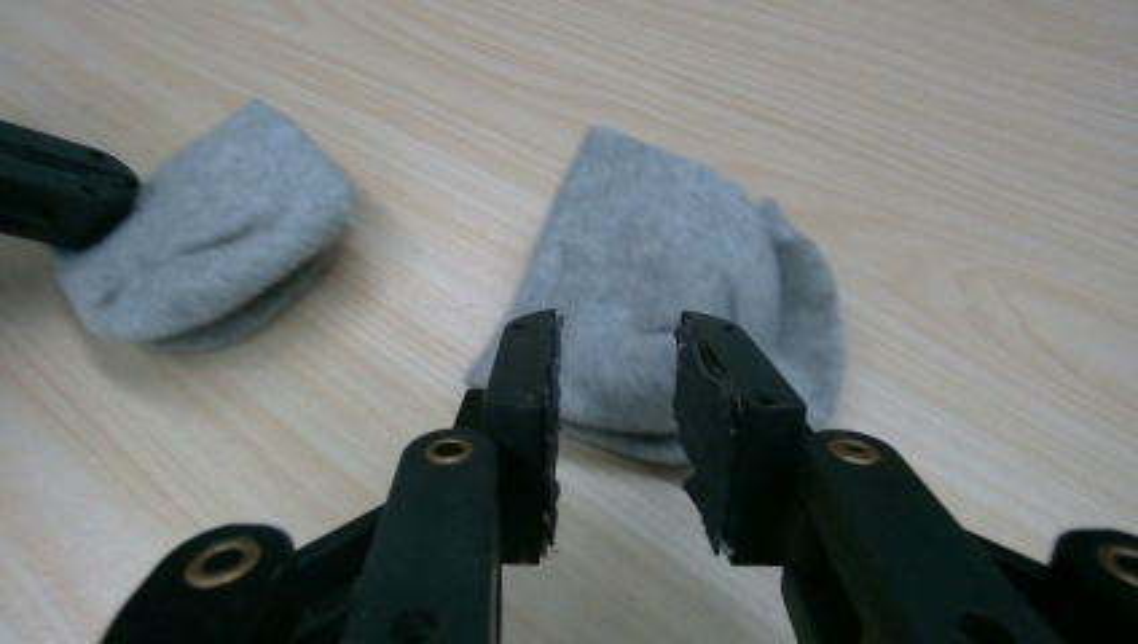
> Estimate the unlabelled grey sock seen at (216,253)'s real width, not how big it looks in the image.
It measures about 3.0 inches.
